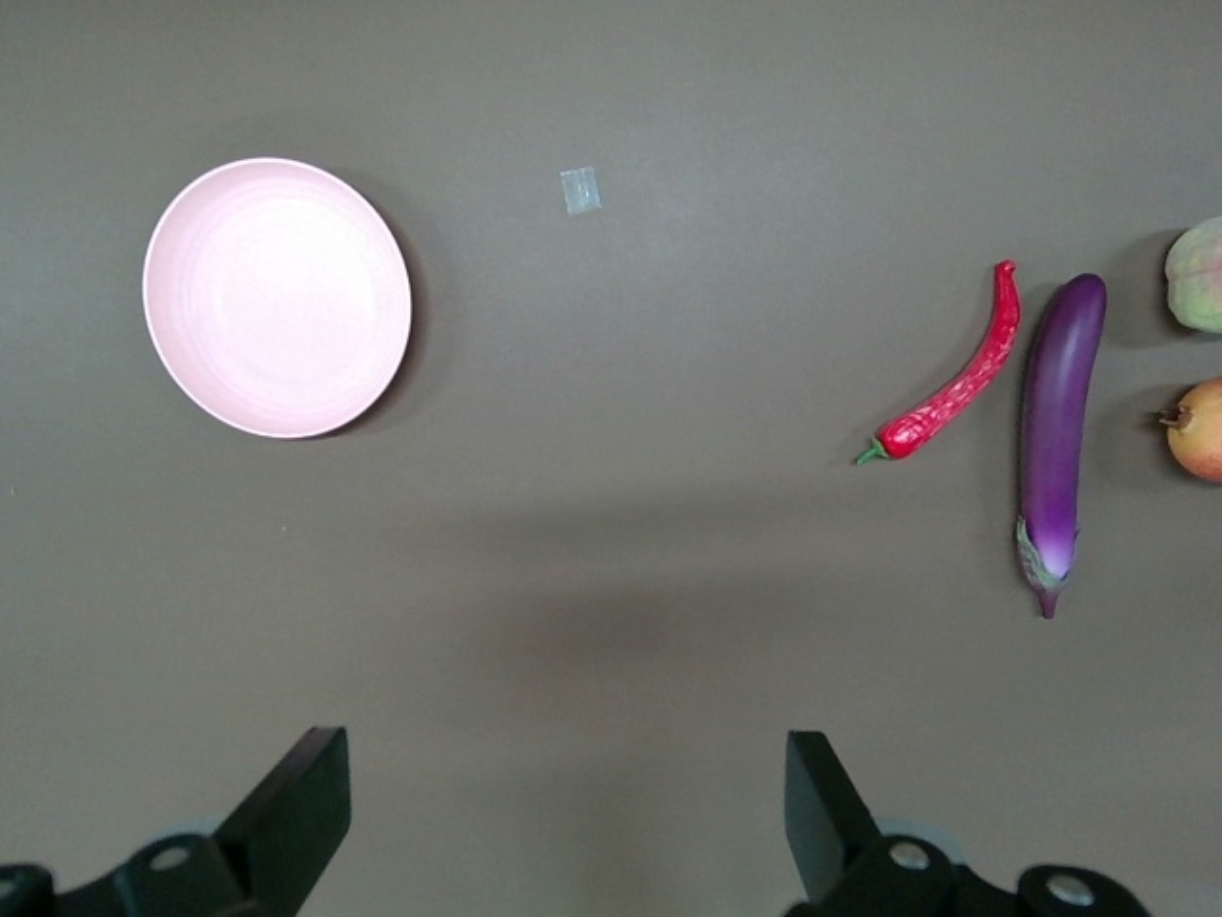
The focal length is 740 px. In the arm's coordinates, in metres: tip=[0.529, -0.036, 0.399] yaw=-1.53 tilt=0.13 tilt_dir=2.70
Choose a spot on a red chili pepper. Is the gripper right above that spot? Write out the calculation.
Red chili pepper: at (913, 428)
Where the gripper would land: (634, 442)
Gap right in the image ≈ 0.201 m
Gap up in the image ≈ 0.010 m
Image right, in the arm's axes = (cos(yaw), sin(yaw)) = (cos(-1.53), sin(-1.53)) = (0.041, -0.999)
Image up, in the arm's axes = (-sin(yaw), cos(yaw)) = (0.999, 0.041)
Move = gap right × image right + gap up × image up = 0.201 × (0.041, -0.999) + 0.010 × (0.999, 0.041) = (0.018, -0.200) m
New position = tip + move = (0.529, -0.036) + (0.018, -0.200) = (0.547, -0.236) m
Length of the move = √(0.018² + (-0.200)²) = 0.201 m
Lined up (within 0.02 m)? 0.201 ≥ 0.02, so no
